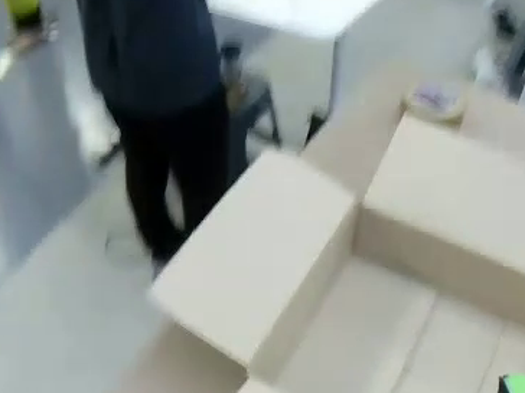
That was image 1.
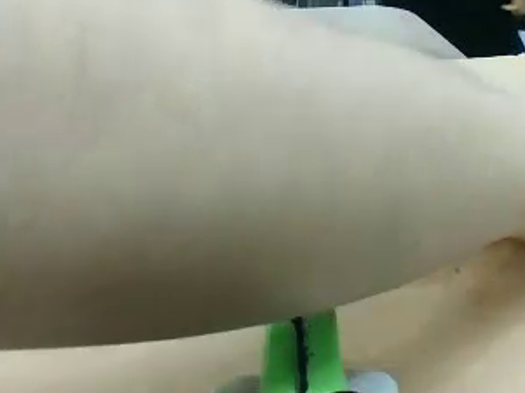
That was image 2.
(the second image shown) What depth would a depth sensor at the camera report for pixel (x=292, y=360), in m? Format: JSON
{"answer_m": 0.13}
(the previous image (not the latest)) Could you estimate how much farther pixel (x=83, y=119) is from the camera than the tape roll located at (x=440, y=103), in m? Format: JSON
{"answer_m": 1.47}
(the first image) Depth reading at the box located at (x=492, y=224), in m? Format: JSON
{"answer_m": 0.57}
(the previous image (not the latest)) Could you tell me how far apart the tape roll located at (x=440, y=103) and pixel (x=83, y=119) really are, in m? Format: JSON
{"answer_m": 1.87}
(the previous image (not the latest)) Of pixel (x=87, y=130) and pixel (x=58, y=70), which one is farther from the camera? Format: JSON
{"answer": "pixel (x=58, y=70)"}
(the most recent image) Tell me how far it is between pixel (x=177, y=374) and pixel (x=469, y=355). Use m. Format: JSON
{"answer_m": 0.08}
